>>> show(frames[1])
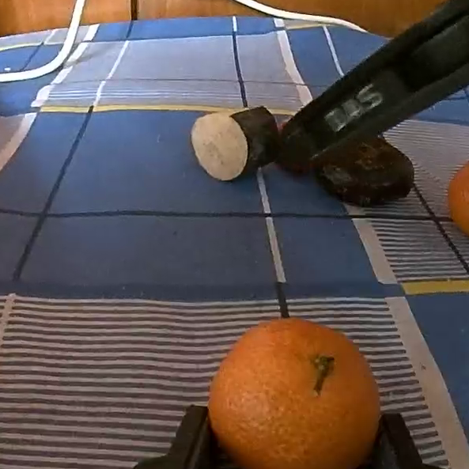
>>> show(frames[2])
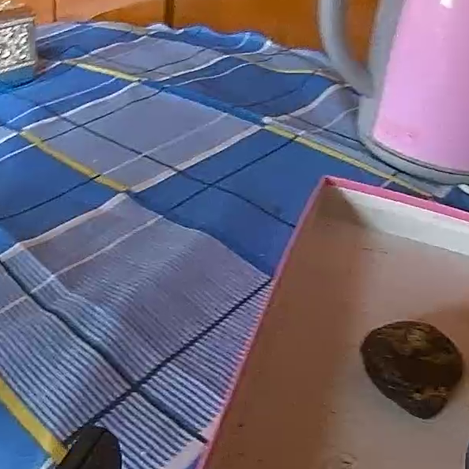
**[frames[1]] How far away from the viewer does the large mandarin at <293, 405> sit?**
about 9.9 centimetres

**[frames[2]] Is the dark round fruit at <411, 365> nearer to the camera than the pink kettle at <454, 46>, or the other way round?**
the dark round fruit

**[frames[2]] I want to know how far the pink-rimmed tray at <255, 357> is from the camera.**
about 20.6 centimetres

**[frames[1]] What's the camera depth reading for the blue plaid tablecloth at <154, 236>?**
about 18.3 centimetres

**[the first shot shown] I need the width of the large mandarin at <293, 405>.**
about 4.0 centimetres

